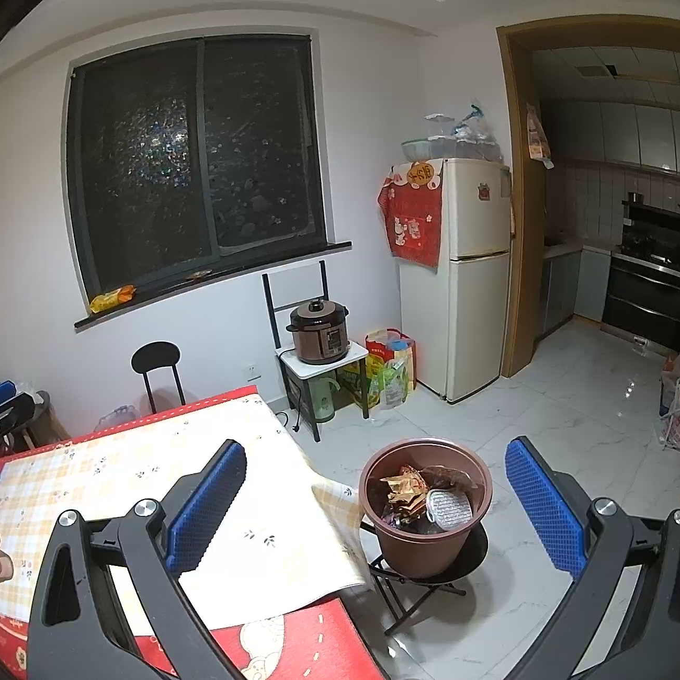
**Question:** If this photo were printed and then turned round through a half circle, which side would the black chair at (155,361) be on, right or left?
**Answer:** Right.

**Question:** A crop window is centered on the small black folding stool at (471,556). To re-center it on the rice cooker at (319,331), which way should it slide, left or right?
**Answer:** Left.

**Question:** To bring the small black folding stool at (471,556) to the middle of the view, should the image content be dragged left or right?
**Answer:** Left.

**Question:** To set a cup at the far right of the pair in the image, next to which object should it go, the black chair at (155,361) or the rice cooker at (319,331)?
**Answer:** The rice cooker.

